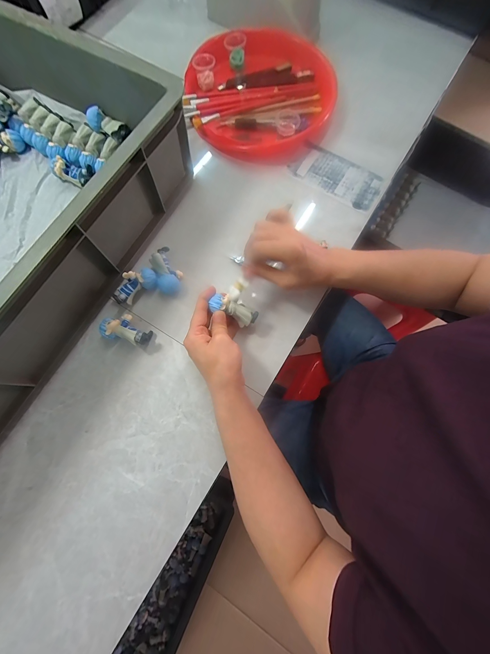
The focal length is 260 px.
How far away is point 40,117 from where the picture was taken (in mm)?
410

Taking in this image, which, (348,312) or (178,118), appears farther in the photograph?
(348,312)

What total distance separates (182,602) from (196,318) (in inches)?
36.62

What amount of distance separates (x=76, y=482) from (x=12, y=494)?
0.074m

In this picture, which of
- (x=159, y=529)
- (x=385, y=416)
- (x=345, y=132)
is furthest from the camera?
(x=345, y=132)

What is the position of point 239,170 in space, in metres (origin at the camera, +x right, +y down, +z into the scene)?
(-0.010, -0.252, 0.428)

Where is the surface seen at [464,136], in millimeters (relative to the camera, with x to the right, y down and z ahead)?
(547, -472, 670)

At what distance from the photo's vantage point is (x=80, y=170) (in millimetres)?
390

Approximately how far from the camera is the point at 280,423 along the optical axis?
49.6 cm

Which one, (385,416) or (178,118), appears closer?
(385,416)

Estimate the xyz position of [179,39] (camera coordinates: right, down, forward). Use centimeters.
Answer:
(-13.0, -56.7, 52.8)

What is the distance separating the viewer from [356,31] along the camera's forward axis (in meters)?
0.609

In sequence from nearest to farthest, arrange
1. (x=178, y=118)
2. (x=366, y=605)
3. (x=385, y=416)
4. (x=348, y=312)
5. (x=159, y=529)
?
1. (x=366, y=605)
2. (x=385, y=416)
3. (x=159, y=529)
4. (x=178, y=118)
5. (x=348, y=312)

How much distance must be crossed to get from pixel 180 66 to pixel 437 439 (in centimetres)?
70.7

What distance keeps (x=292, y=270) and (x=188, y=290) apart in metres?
0.153

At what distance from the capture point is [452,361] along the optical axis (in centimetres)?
22.4

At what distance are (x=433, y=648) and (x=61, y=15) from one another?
0.917 meters

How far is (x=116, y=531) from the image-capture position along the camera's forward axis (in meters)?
0.278

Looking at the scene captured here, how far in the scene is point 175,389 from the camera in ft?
1.076

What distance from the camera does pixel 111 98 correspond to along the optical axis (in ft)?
1.201

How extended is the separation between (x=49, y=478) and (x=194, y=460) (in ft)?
0.563

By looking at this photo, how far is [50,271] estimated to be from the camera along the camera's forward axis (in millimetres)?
272
